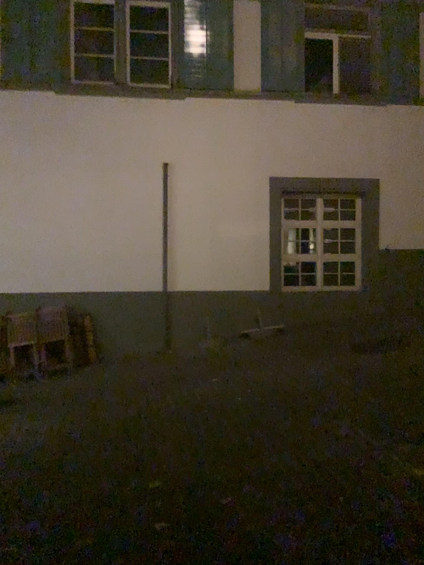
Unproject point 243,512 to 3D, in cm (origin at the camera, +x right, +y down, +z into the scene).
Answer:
(19, 140, 281)

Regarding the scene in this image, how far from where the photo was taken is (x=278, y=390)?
15.6 ft

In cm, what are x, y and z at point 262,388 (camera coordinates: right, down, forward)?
(53, 116, 488)

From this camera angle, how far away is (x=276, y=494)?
116 inches

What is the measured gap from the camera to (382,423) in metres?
3.80

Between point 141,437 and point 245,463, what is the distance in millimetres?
1096

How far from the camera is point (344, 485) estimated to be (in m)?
2.94

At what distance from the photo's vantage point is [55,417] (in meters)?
4.78

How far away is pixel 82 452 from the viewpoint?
3922mm

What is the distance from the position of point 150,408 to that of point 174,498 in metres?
1.78

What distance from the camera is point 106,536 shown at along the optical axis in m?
2.70

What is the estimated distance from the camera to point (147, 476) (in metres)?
3.37

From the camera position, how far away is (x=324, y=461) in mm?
3299

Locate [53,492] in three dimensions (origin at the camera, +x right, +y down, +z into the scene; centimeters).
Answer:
(-109, 149, 327)
